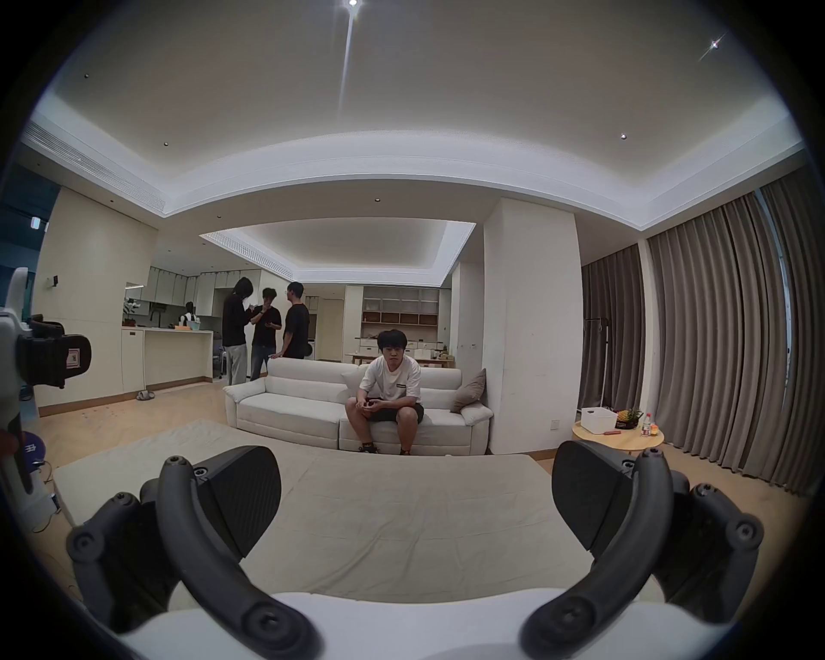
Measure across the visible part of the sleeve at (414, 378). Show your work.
Real span ~ 26.7 cm
Opposite edges: (413, 396), (415, 362)
Span in the image = sqrt((415 - 413)**2 + (396 - 362)**2) = 34 px
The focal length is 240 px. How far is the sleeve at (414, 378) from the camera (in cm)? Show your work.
Depth = focal length * real span / span in the image = 240 * 26.7 / 34 = 188.5 cm
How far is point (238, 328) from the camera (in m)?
2.522
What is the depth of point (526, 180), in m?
1.852
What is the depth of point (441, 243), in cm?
405.6
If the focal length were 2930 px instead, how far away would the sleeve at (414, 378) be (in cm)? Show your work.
Depth = focal length * real span / span in the image = 2930 * 26.7 / 34 = 2300.9 cm
